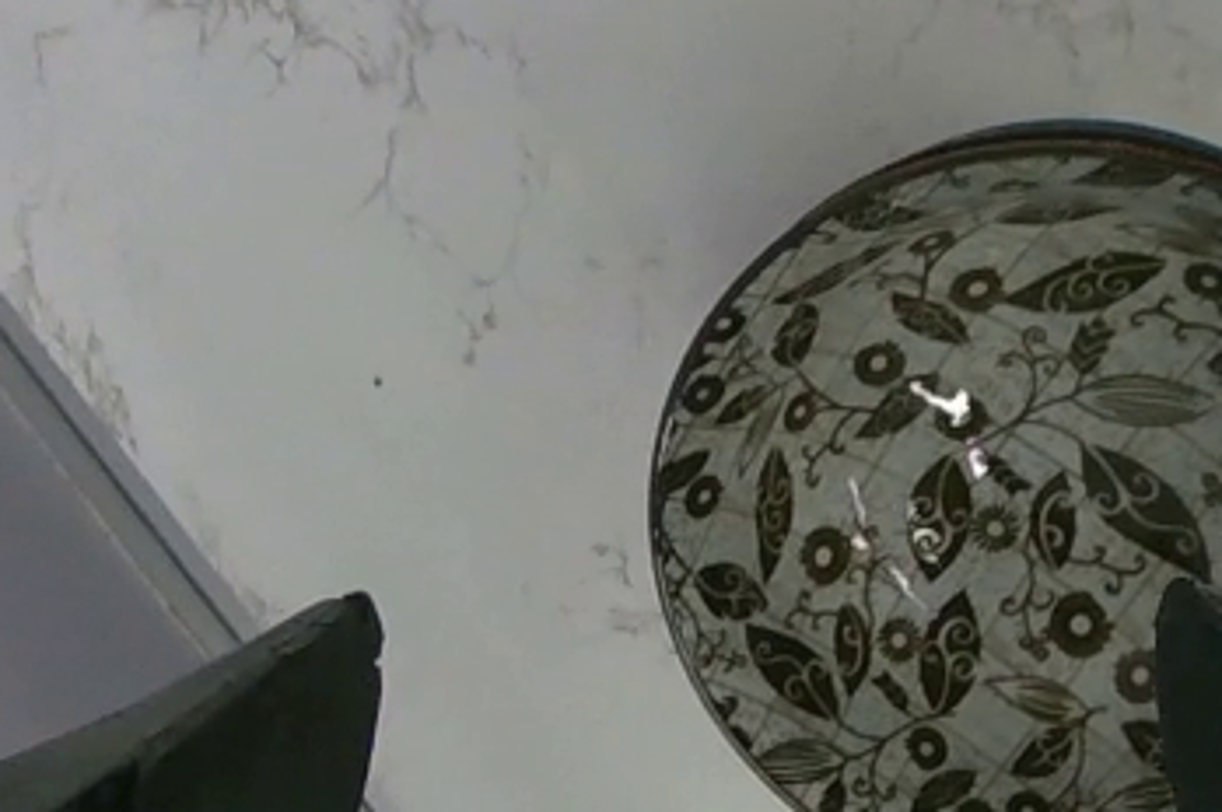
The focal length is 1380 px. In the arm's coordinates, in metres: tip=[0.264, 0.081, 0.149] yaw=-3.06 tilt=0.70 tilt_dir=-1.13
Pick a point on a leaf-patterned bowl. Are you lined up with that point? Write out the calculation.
Leaf-patterned bowl: at (1066, 365)
Spot straight below the gripper: (926, 440)
Error right in the picture ≈ 0.023 m
Error up in the picture ≈ 0.013 m
Picture right, in the arm's axes = (cos(yaw), sin(yaw)) = (cos(-3.06), sin(-3.06)) = (-0.997, -0.082)
Picture up, in the arm's axes = (-sin(yaw), cos(yaw)) = (0.082, -0.997)
Move = error right × picture right + error up × picture up = 0.023 × (-0.997, -0.082) + 0.013 × (0.082, -0.997) = (-0.022, -0.015) m
Target = tip + move = (0.264, 0.081) + (-0.022, -0.015) = (0.242, 0.066) m
Length of the move = √((-0.022)² + (-0.015)²) = 0.027 m
Lined up (within 0.02 m)? 0.027 ≥ 0.02, so no
